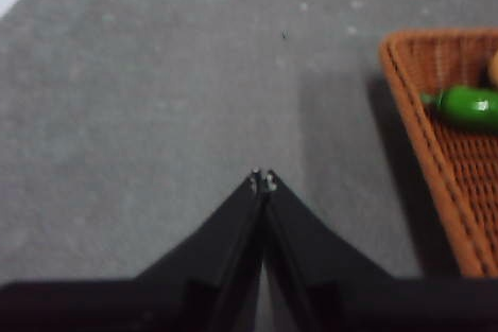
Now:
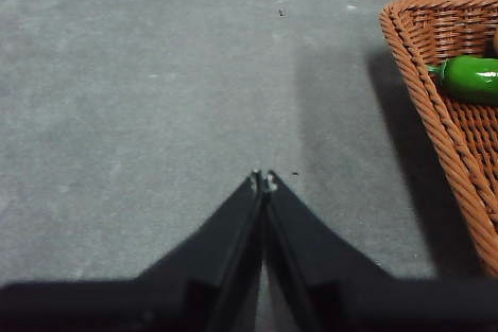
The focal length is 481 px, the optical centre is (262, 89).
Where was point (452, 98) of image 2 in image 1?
[450, 126]
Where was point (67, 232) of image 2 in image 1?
[85, 265]
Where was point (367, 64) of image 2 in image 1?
[367, 89]
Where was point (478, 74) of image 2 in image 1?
[472, 106]
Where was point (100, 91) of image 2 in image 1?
[112, 121]
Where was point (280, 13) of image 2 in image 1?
[284, 37]
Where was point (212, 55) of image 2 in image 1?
[218, 82]
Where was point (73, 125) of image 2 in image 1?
[87, 156]
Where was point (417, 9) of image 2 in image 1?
[414, 41]
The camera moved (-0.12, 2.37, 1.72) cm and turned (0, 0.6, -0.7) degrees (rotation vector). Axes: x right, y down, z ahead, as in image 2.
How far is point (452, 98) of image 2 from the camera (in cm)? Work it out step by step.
In image 1: (450, 126)
Lens distortion: small
With the camera's turn undone = (450, 126) rotated by (0, -0.6, 0.7) degrees = (444, 128)
Parallax in y = 128 - 98 = 30 px
Pixels from centre = 128 - 89 = 39 px
Depth = (focal length × move down - pixels from centre × move ahead) / parallax = (481 × 2.37 - 39 × 1.72) / 30 = (1139.97 - 67.08) / 30 = 1072.89 / 30 = 35.8 cm
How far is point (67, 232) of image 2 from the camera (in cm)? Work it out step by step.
In image 1: (85, 265)
Lens distortion: small
With the camera's turn undone = (85, 265) rotated by (0, -0.6, 0.7) degrees = (77, 263)
Parallax in y = 263 - 232 = 31 px
Pixels from centre = 263 - 89 = 174 px
Depth = (focal length × move down - pixels from centre × move ahead) / parallax = (481 × 2.37 - 174 × 1.72) / 31 = (1139.97 - 299.28) / 31 = 840.69 / 31 = 27.1 cm
